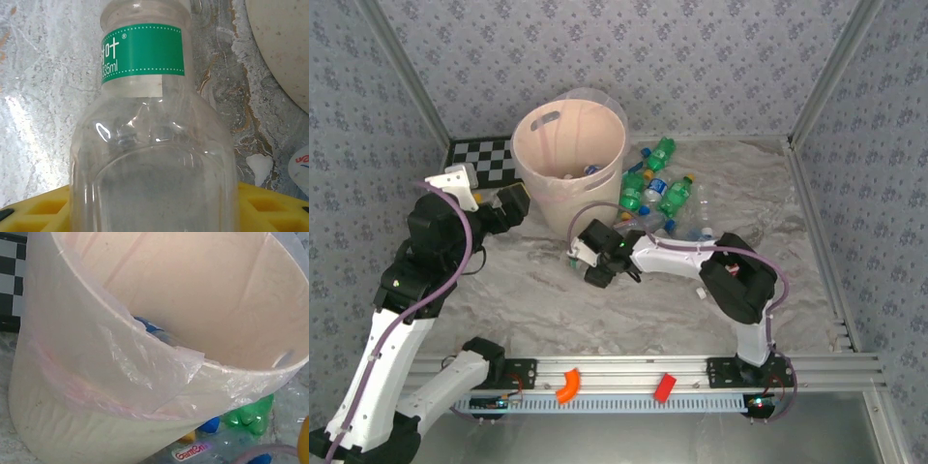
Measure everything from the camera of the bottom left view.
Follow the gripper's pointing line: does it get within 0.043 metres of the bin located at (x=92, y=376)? No.
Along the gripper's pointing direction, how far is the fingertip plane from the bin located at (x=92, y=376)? Around 127 millimetres to go.
